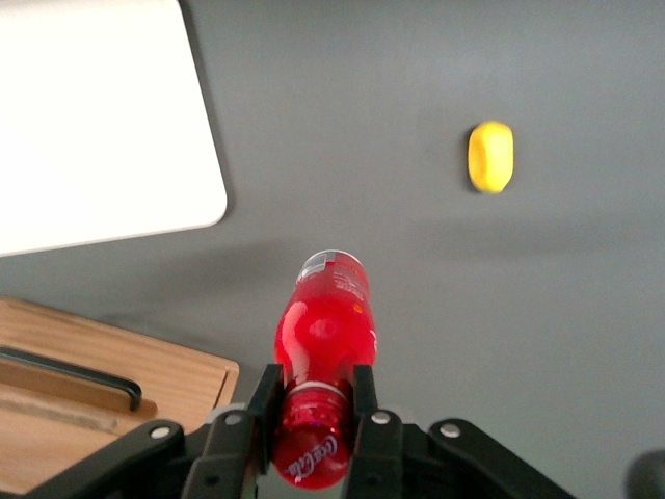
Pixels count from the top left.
<question>Guess how far the spot at (x=456, y=177) is from the lens. (Unit: centimetres) A rough figure will do. Number only.</question>
<answer>50</answer>
<question>Guess how far the spot at (x=580, y=456) is from the lens. (Unit: centimetres) A rough figure will do. Number only.</question>
<answer>70</answer>
<question>Guess how far the spot at (x=495, y=80) is from the lens. (Unit: centimetres) A rough figure will do. Number only.</question>
<answer>46</answer>
<question>Guess how far the spot at (x=566, y=474) is from the lens. (Unit: centimetres) A rough figure will do. Number only.</question>
<answer>72</answer>
<question>Guess how far the spot at (x=23, y=393) is from the lens. (Unit: centimetres) A rough figure will do. Number only.</question>
<answer>42</answer>
<question>Guess how far the spot at (x=21, y=73) is from the lens. (Unit: centimetres) A rough figure will do. Number only.</question>
<answer>43</answer>
